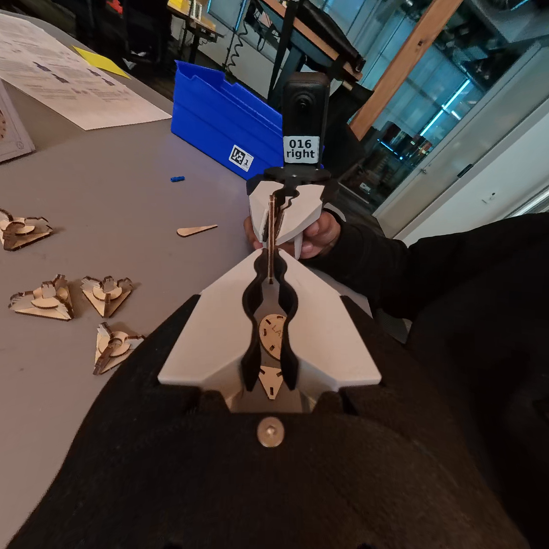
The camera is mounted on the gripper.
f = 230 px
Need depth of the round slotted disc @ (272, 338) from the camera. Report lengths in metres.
0.229 m.
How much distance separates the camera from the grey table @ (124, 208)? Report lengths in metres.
0.244 m.
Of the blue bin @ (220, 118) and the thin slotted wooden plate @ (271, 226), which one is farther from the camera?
The blue bin.
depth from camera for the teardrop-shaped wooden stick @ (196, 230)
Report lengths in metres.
0.276 m.
